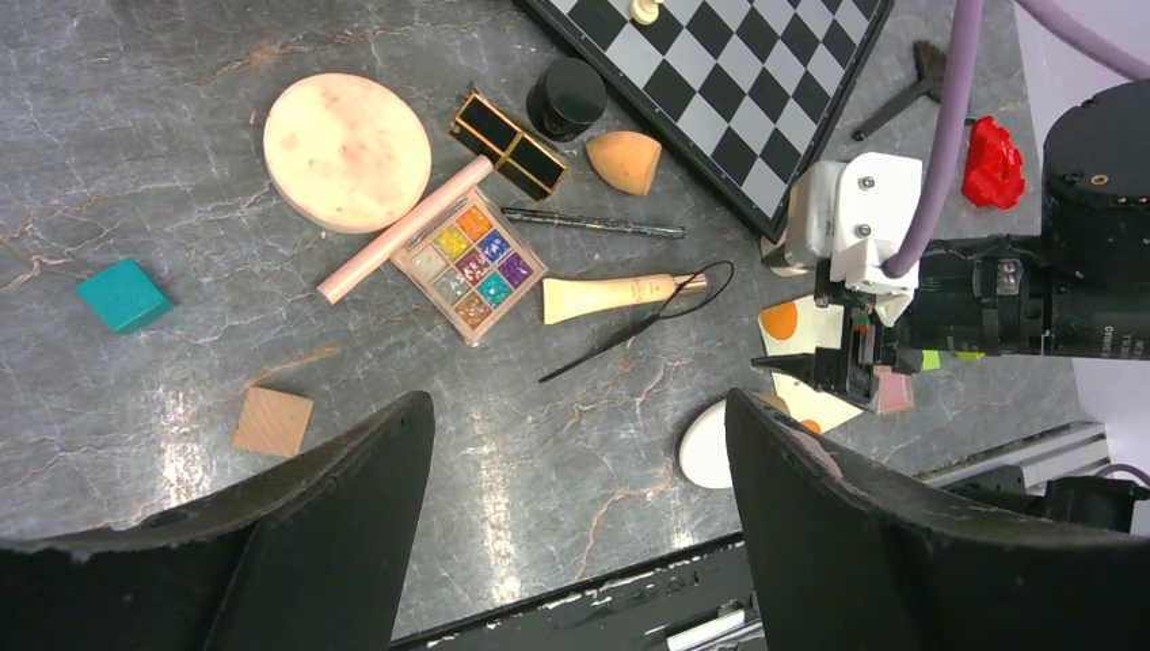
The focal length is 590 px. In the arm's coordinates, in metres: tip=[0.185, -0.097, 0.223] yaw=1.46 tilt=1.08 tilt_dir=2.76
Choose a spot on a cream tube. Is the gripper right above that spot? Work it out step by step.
Cream tube: at (572, 297)
Where the gripper would land: (415, 405)
Error right in the image ≈ 0.096 m
Error up in the image ≈ 0.069 m
Image right, in the arm's axes = (cos(yaw), sin(yaw)) = (cos(1.46), sin(1.46)) = (0.111, 0.994)
Image up, in the arm's axes = (-sin(yaw), cos(yaw)) = (-0.994, 0.111)
Move = error right × image right + error up × image up = 0.096 × (0.111, 0.994) + 0.069 × (-0.994, 0.111) = (-0.058, 0.103) m
Goal = tip + move = (0.185, -0.097) + (-0.058, 0.103) = (0.127, 0.006) m
Distance to move = √((-0.058)² + 0.103²) = 0.118 m
Lined up (within 0.02 m)? 0.118 ≥ 0.02, so no
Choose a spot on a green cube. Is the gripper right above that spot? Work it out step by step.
Green cube: at (121, 294)
Where the gripper would land: (415, 405)
Error right in the image ≈ -0.138 m
Error up in the image ≈ 0.051 m
Image right, in the arm's axes = (cos(yaw), sin(yaw)) = (cos(1.46), sin(1.46)) = (0.111, 0.994)
Image up, in the arm's axes = (-sin(yaw), cos(yaw)) = (-0.994, 0.111)
Move = error right × image right + error up × image up = -0.138 × (0.111, 0.994) + 0.051 × (-0.994, 0.111) = (-0.066, -0.132) m
Goal = tip + move = (0.185, -0.097) + (-0.066, -0.132) = (0.119, -0.229) m
Distance to move = √((-0.066)² + (-0.132)²) = 0.148 m
Lined up (within 0.02 m)? 0.148 ≥ 0.02, so no
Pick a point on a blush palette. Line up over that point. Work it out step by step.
Blush palette: at (468, 261)
Where the gripper would land: (415, 405)
Error right in the image ≈ 0.028 m
Error up in the image ≈ 0.088 m
Image right, in the arm's axes = (cos(yaw), sin(yaw)) = (cos(1.46), sin(1.46)) = (0.111, 0.994)
Image up, in the arm's axes = (-sin(yaw), cos(yaw)) = (-0.994, 0.111)
Move = error right × image right + error up × image up = 0.028 × (0.111, 0.994) + 0.088 × (-0.994, 0.111) = (-0.084, 0.038) m
Goal = tip + move = (0.185, -0.097) + (-0.084, 0.038) = (0.101, -0.059) m
Distance to move = √((-0.084)² + 0.038²) = 0.092 m
Lined up to begin with (within 0.02 m)? 0.092 ≥ 0.02, so no
